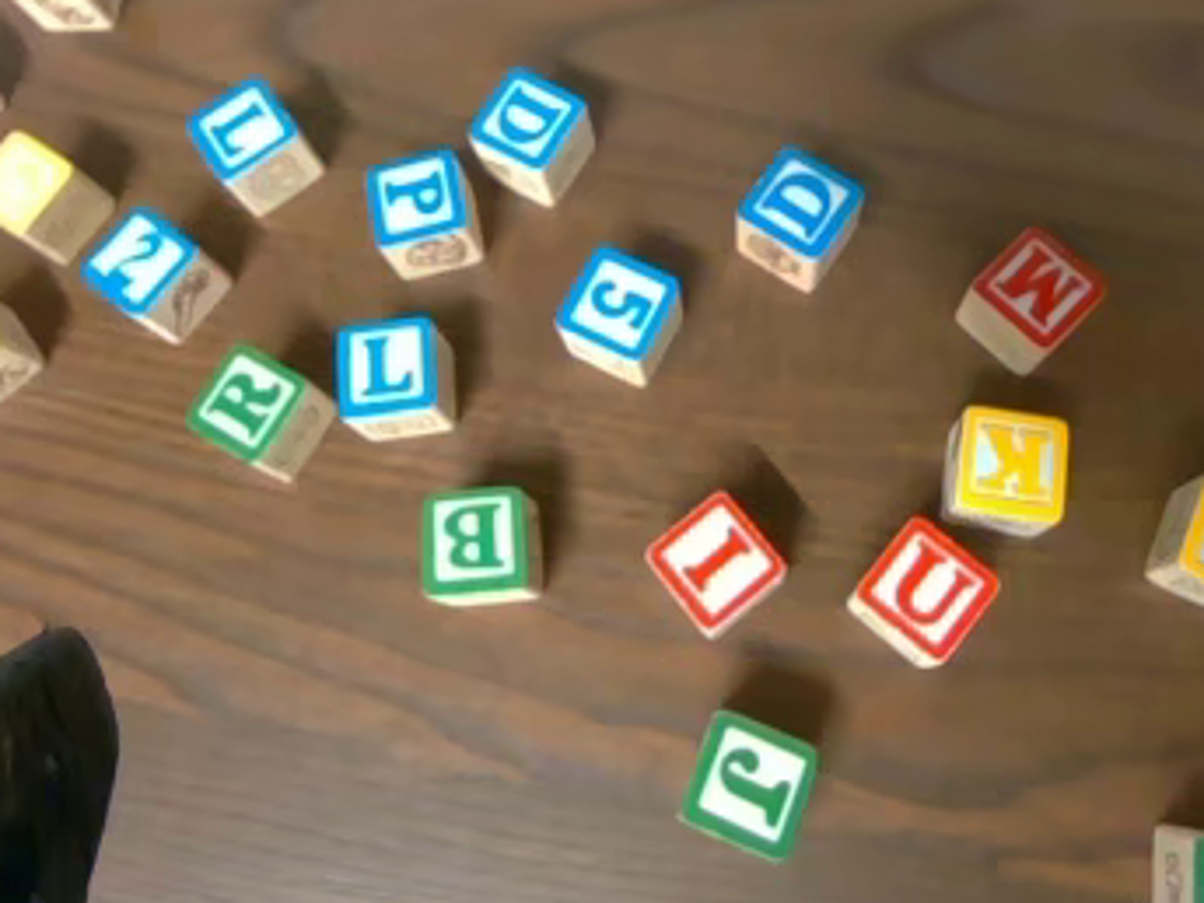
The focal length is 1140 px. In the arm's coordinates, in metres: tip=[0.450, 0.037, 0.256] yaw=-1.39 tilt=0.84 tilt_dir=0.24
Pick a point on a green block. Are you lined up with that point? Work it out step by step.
Green block: pixel (757, 764)
Going straight down, the gripper lands at: (709, 755)
Offset right in the picture ~ 0.013 m
Offset up in the picture ~ -0.002 m
Picture right, in the arm's axes = (cos(yaw), sin(yaw)) = (cos(-1.39), sin(-1.39)) = (0.180, -0.984)
Picture up, in the arm's axes = (-sin(yaw), cos(yaw)) = (0.984, 0.180)
Move = offset right * picture right + offset up * picture up = 0.013 * (0.180, -0.984) + (-0.002) * (0.984, 0.180) = (0.000, -0.013) m
New position = tip + move = (0.450, 0.037) + (0.000, -0.013) = (0.450, 0.024) m
Distance to move = sqrt(0.000**2 + (-0.013)**2) = 0.013 m
Lined up (within 0.02 m)? 0.013 < 0.02, so yes
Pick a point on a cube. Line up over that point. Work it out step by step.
Cube: pixel (796, 208)
Going straight down, the gripper lands at: (709, 755)
Offset right in the picture ~ 0.029 m
Offset up in the picture ~ 0.160 m
Picture right, in the arm's axes = (cos(yaw), sin(yaw)) = (cos(-1.39), sin(-1.39)) = (0.180, -0.984)
Picture up, in the arm's axes = (-sin(yaw), cos(yaw)) = (0.984, 0.180)
Move = offset right * picture right + offset up * picture up = 0.029 * (0.180, -0.984) + 0.160 * (0.984, 0.180) = (0.163, 0.000) m
New position = tip + move = (0.450, 0.037) + (0.163, 0.000) = (0.613, 0.037) m
Distance to move = sqrt(0.163**2 + 0.000**2) = 0.163 m
Lined up before moving (within 0.02 m)? 0.163 >= 0.02, so no
